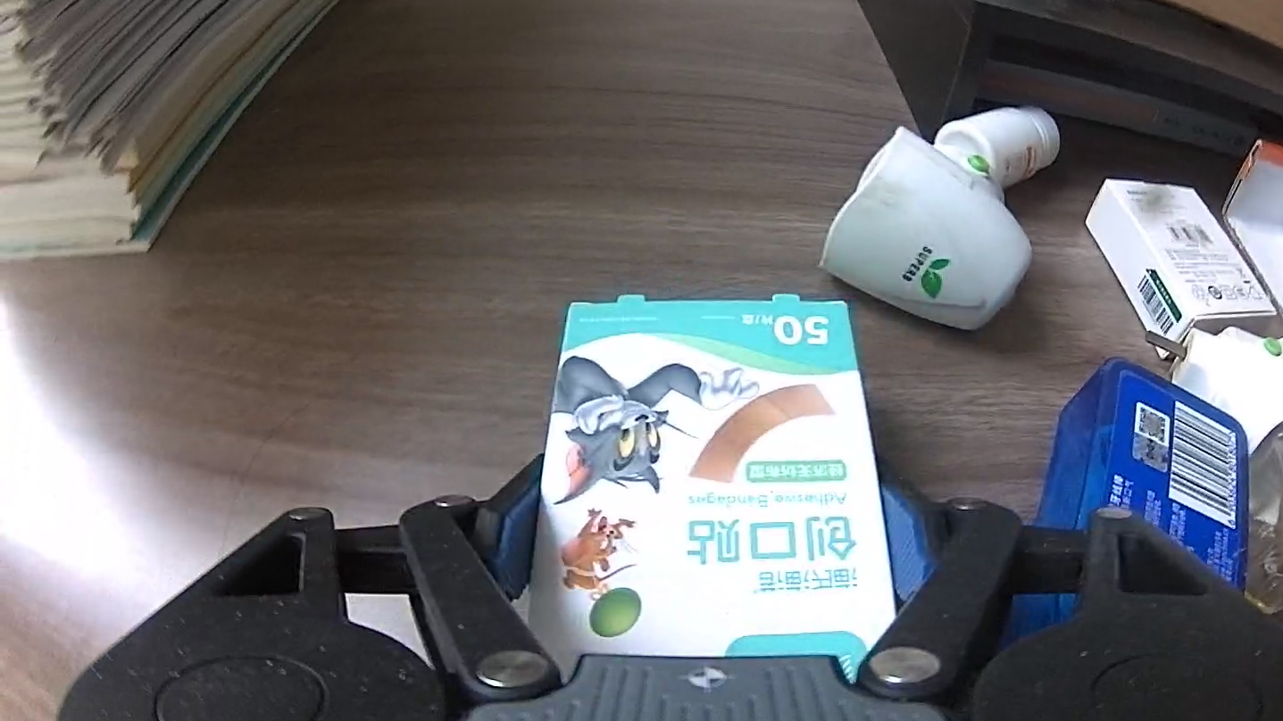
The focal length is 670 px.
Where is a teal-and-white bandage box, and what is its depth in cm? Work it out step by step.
Position in the image: (711, 476)
Edges: (542, 483), (878, 487)
Size in pixels = √((878 - 542)² + (487 - 483)²) = 336 px
Actual size ≈ 6.6 cm
Distance from the camera = focal length · actual size / size in pixels = 670 · 6.6 / 336 = 13.2 cm
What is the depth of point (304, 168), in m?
0.248
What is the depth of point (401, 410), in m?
0.177
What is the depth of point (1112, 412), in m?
0.154
